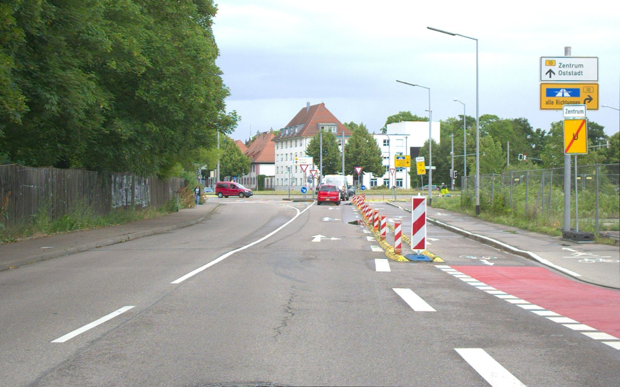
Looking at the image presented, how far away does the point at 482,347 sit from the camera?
9.99 metres

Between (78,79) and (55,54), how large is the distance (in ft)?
4.98

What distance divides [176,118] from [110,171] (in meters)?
3.10

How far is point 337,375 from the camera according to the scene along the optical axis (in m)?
8.48

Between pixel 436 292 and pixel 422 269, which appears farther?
pixel 422 269

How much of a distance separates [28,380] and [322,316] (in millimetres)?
4648

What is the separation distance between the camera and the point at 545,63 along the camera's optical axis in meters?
29.9

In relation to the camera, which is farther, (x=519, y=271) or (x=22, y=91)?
(x=22, y=91)

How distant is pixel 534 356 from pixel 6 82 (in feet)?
42.2

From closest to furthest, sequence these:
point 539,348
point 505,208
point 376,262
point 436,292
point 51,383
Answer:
point 51,383 → point 539,348 → point 436,292 → point 376,262 → point 505,208

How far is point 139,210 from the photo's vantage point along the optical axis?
42.7 meters

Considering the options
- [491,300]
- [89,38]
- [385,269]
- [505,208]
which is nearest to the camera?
[491,300]

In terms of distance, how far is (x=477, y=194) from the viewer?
59.8m

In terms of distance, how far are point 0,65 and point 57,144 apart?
628 inches

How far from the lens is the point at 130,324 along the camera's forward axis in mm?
11202

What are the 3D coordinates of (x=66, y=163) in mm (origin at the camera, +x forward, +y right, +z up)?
(40257, -8786, 921)

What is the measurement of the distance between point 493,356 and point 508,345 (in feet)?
2.34

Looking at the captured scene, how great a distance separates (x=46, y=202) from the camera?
106ft

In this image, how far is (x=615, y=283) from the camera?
56.1 feet

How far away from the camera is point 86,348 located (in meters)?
9.63

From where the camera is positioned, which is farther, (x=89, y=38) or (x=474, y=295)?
(x=89, y=38)

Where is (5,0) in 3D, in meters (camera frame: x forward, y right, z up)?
(18.99, -5.19, 3.23)

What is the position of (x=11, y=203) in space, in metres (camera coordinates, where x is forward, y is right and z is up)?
(28.90, -7.74, -0.36)
